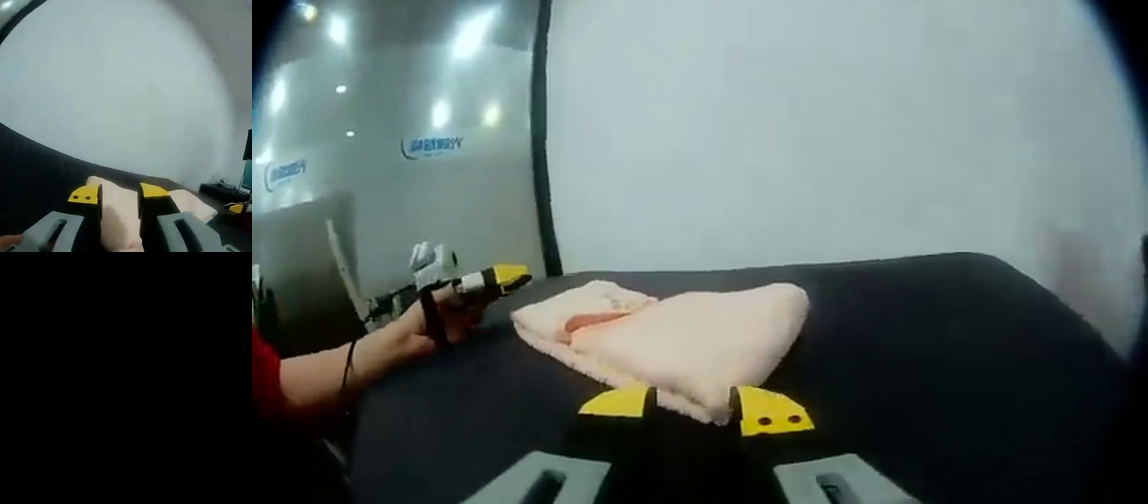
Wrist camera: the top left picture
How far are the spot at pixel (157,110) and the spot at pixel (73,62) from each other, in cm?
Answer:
Roughly 49.6 centimeters in a straight line.
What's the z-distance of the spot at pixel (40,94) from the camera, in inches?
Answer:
It's roughly 14.7 inches from the lens.
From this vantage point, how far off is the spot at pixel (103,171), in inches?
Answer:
I'd say 16.9 inches.
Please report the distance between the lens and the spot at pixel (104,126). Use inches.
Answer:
20.2 inches, roughly.
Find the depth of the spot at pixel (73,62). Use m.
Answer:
Maybe 0.423 meters.
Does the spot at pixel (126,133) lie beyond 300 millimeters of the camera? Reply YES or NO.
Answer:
YES
